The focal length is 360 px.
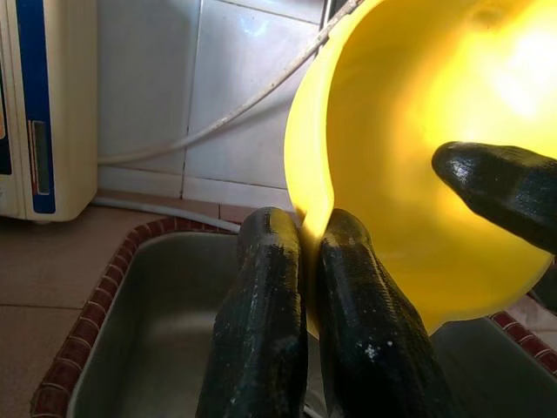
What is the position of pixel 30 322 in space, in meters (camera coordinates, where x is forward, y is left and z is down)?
(0.253, 0.183, 0.083)

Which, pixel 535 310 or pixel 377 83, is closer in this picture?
pixel 377 83

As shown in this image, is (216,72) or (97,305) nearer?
(97,305)

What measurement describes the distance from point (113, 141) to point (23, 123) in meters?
0.178

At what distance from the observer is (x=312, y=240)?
0.279 feet

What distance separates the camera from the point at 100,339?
0.264 m

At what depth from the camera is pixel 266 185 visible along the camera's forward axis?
55.2 centimetres

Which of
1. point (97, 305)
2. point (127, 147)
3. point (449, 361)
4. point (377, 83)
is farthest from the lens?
point (127, 147)

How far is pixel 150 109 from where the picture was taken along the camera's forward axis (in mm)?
482

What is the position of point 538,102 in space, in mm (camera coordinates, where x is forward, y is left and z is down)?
(151, -112, -46)

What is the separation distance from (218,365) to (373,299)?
0.029m

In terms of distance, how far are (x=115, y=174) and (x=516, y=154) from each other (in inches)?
19.45

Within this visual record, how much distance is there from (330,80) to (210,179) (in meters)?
0.460

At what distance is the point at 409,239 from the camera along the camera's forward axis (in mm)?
166

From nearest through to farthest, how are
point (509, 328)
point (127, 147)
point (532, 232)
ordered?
point (532, 232), point (509, 328), point (127, 147)

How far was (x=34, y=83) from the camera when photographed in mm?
301

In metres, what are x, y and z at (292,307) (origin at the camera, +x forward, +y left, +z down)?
(0.060, -0.002, 0.017)

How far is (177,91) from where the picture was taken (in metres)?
0.481

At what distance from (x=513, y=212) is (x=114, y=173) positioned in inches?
19.56

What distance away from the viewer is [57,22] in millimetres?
292

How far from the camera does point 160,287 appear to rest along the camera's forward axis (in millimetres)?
438

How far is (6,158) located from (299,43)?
0.374 metres

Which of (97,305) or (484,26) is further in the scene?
(97,305)
